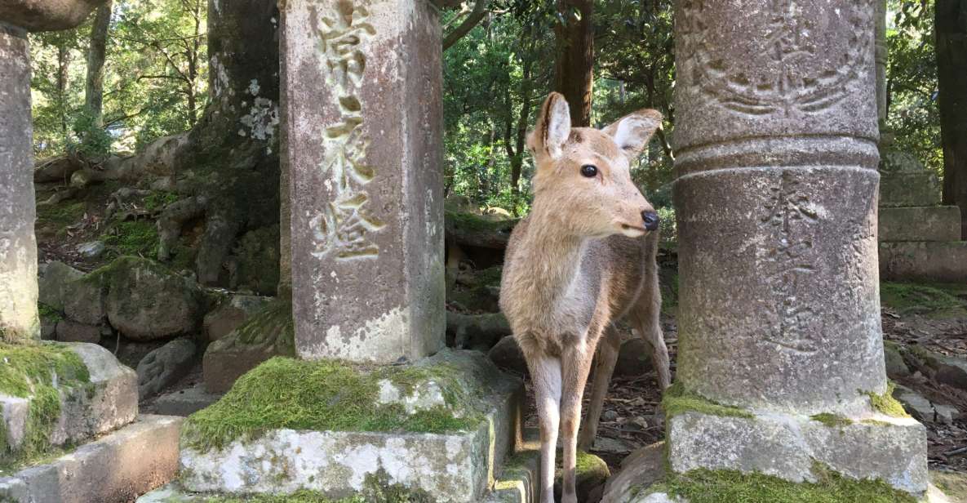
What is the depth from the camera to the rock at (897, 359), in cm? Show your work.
Edges: (885, 341), (899, 379)
Real size across the view ≈ 31.8 cm
Size in the image = √((899 − 885)² + (379 − 341)²) = 40 px
Focal length ≈ 650 px
Distance = focal length × real size / size in the image = 650 × 31.8 / 40 = 516.8 cm
